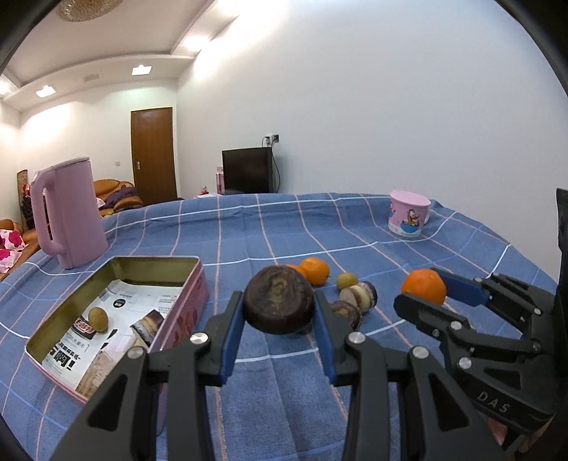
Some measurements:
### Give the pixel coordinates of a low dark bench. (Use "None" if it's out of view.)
None

### At which pixel can you see the dark brown wrinkled passion fruit, and how far away, in millimetres? (Use "None" if it's out of view.)
[279, 300], 104 millimeters

